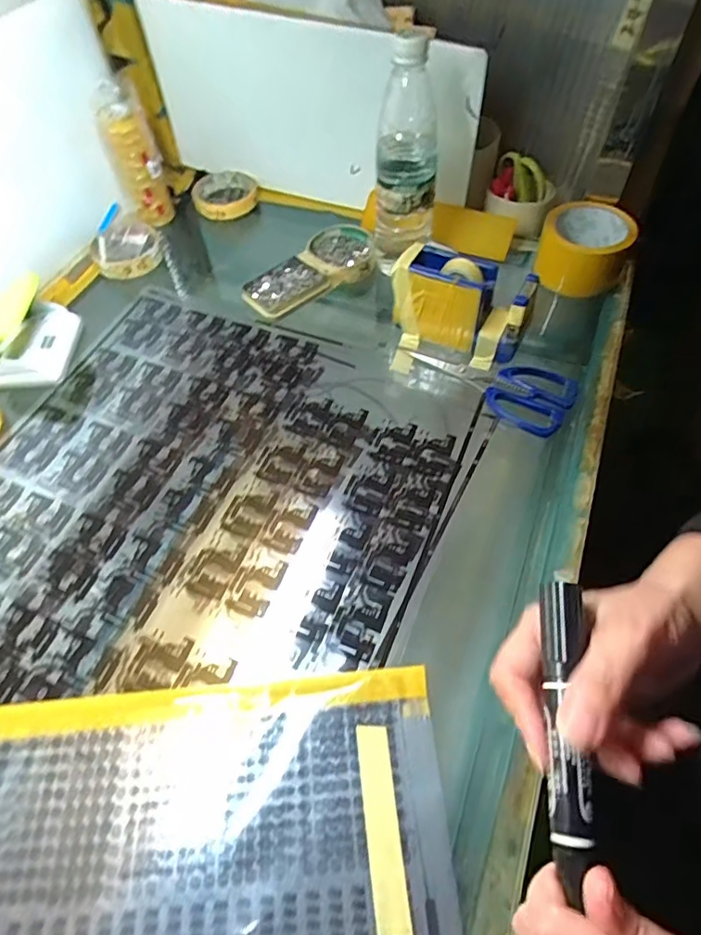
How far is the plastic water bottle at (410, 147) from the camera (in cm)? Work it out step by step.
Edges: (411, 29), (404, 252)
Real size ≈ 23.0 cm
Apparent size = √((411 - 404)² + (252 - 29)²) = 223 px
Focal length ≈ 550 px
Depth = focal length × real size / apparent size = 550 × 23.0 / 223 = 56.7 cm
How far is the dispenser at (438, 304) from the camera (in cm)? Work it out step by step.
Edges: (444, 247), (444, 349)
Real size ≈ 10.2 cm
Apparent size = 349 - 247 = 102 px
Depth = focal length × real size / apparent size = 550 × 10.2 / 102 = 55.0 cm
